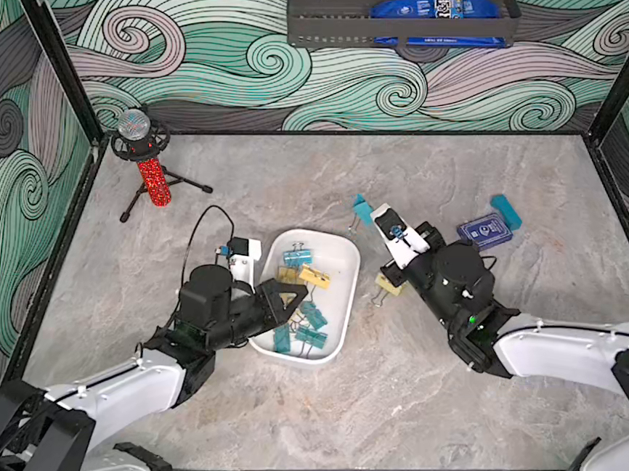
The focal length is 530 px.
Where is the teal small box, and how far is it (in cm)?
(511, 218), 106.6 cm
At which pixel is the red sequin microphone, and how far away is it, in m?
(139, 139), 0.876 m
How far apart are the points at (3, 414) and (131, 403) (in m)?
0.128
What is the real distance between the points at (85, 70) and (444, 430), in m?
0.994
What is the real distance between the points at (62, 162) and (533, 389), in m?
1.016
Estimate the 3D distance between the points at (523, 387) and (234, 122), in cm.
81.0
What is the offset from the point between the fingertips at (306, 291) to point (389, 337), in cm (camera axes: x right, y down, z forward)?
14.3, 9.5, 7.2
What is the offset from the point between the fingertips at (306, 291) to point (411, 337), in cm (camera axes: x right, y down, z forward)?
18.1, 9.5, 7.1
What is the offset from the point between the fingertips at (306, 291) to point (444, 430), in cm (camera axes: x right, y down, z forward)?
21.6, 21.0, -2.8
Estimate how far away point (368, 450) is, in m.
0.804
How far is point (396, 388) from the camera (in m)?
0.863
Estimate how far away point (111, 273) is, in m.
1.001
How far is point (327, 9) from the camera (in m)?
0.972
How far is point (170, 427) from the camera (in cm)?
82.3
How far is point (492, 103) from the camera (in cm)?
122.1
